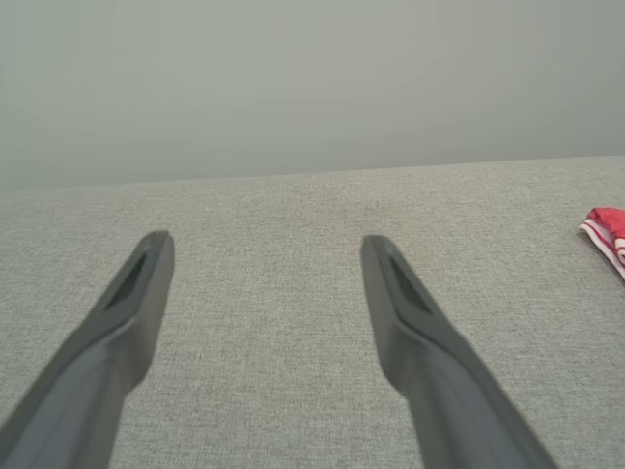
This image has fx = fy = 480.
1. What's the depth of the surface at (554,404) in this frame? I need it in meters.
0.237 meters
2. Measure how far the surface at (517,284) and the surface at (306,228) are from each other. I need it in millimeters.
146 millimeters
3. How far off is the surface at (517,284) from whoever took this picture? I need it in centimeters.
30.7 centimeters
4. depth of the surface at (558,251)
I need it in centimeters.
33.3 centimeters
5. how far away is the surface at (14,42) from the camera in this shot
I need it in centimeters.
61.4 centimeters
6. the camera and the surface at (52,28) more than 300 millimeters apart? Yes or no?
yes
